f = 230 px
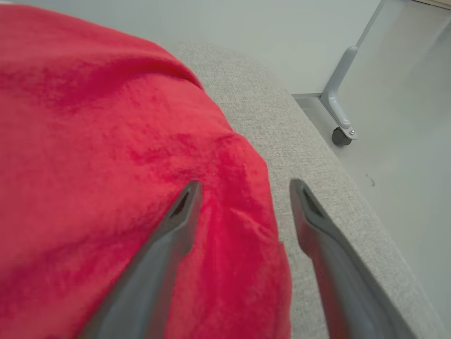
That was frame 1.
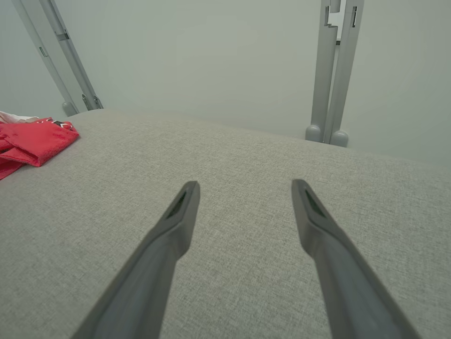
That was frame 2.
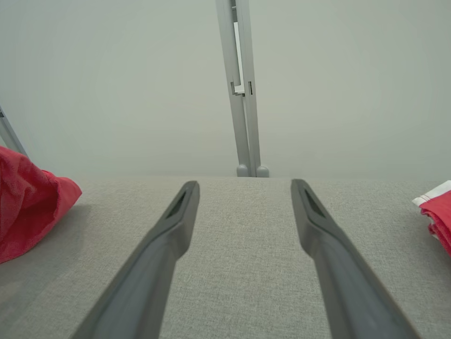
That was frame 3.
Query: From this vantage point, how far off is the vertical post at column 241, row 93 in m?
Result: 0.655 m
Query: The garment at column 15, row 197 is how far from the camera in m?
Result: 0.326 m
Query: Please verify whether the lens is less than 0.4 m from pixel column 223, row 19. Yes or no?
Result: no
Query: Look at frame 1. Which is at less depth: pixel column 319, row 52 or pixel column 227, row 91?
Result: pixel column 227, row 91
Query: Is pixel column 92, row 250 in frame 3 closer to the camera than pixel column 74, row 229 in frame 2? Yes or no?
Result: no
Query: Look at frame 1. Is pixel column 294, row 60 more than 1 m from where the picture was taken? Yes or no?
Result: no
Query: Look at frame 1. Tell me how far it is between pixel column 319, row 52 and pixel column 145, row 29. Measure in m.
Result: 0.438 m
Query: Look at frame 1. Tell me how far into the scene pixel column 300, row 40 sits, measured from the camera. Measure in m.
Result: 0.574 m
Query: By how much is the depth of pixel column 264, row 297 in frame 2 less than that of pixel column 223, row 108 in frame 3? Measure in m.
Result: 0.534 m
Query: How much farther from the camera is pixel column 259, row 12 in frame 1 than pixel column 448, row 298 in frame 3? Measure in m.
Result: 0.300 m
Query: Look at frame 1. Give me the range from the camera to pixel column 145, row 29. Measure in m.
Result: 0.453 m
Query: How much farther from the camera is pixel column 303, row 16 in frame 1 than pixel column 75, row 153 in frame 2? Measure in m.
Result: 0.167 m
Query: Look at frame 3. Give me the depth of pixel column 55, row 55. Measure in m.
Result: 0.772 m
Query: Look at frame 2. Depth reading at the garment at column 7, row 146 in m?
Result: 0.357 m
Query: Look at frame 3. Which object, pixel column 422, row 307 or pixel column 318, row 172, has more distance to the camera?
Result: pixel column 318, row 172
